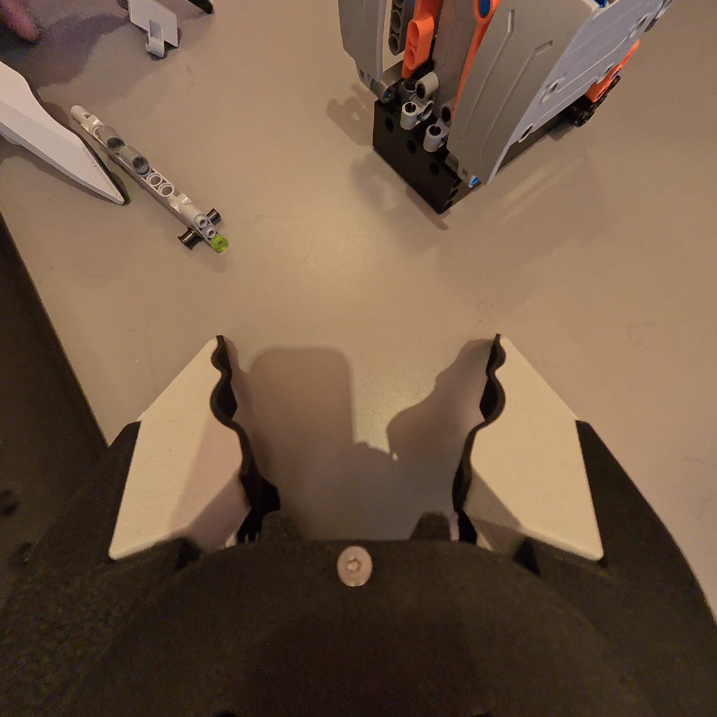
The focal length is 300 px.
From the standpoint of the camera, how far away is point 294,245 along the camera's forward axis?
157 mm

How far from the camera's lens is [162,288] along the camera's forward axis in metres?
0.15

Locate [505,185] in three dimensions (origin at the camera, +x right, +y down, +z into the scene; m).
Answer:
(0.079, -0.093, 0.162)

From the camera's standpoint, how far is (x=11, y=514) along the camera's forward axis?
0.11 metres

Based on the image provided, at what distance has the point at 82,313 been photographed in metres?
0.15

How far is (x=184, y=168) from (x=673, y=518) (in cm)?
29.3

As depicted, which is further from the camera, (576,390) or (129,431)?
(576,390)

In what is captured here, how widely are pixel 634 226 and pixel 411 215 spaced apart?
11.6cm

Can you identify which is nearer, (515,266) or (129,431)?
(129,431)

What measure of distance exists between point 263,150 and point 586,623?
217 mm

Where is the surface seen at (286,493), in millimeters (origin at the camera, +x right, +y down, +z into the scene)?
(-32, 60, 134)

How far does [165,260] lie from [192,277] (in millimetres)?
17

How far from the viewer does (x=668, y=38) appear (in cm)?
18.0

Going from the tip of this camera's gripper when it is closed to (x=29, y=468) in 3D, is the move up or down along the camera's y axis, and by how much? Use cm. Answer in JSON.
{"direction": "down", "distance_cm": 5.8}

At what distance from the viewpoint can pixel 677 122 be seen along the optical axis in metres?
0.17

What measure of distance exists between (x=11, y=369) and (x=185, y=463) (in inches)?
4.90

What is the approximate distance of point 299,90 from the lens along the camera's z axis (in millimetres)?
176

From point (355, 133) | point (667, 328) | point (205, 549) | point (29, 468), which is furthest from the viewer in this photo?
point (355, 133)

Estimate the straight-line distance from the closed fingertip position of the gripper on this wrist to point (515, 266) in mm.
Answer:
86

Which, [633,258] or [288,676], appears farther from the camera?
[633,258]

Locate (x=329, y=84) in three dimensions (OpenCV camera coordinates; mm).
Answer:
(-17, -160, 176)

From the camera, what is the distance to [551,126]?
164 mm

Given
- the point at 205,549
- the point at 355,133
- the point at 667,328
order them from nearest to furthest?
the point at 205,549, the point at 667,328, the point at 355,133

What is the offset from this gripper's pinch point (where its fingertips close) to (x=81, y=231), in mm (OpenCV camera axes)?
(-147, -52, 7)

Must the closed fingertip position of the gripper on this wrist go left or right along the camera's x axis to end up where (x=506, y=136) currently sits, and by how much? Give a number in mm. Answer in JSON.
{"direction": "right", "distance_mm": 49}

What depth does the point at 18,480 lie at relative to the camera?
11.7 centimetres

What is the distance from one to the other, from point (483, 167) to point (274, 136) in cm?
12.2
